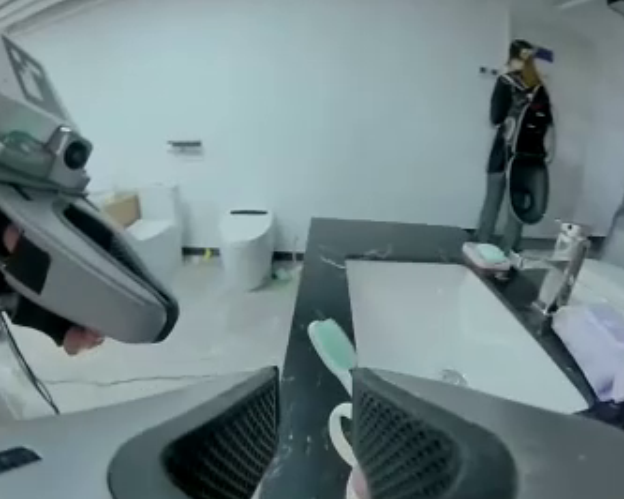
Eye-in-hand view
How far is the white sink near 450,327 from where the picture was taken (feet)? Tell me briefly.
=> About 1.4 feet from the camera.
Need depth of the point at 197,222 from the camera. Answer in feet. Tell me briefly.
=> 8.4 feet or so.
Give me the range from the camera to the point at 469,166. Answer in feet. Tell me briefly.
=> Roughly 7.5 feet from the viewpoint.
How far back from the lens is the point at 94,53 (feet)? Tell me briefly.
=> Somewhere near 6.5 feet.
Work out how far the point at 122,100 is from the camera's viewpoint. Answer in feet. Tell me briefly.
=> Approximately 7.1 feet.
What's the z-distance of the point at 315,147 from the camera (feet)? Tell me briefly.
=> Around 7.5 feet.
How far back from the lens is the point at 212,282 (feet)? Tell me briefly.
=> Somewhere near 7.3 feet.
